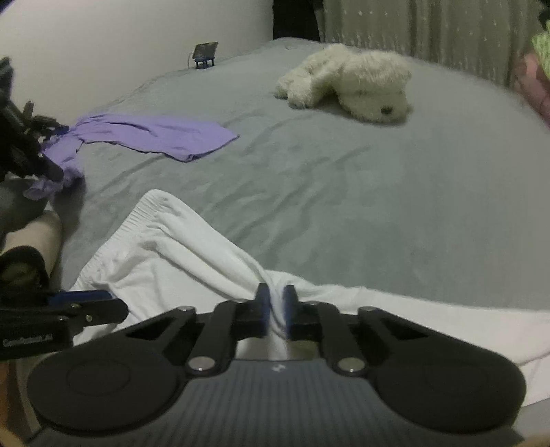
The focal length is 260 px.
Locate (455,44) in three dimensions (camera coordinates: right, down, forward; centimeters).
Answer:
(133.9, -137.9, 118.2)

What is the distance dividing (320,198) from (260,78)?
1.735 ft

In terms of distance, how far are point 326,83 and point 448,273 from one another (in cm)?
34.7

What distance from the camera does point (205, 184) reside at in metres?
0.270

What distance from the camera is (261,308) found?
98mm

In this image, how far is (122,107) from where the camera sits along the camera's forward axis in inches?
24.08

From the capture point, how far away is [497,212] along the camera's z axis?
0.680 ft

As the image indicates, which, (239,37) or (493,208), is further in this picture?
(239,37)

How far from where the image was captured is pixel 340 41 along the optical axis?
174.6 cm

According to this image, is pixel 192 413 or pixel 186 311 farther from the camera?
pixel 186 311

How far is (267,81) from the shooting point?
1.899ft

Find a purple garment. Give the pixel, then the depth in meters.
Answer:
(155,135), 0.389 meters

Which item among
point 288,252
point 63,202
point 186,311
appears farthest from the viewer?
point 63,202

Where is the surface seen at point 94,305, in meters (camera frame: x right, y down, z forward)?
(-0.120, 0.051, 0.130)

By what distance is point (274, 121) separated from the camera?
374mm

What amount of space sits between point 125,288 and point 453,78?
1.171 m

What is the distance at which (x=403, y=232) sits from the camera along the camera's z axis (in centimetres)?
20.2

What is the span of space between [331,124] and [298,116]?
0.198ft
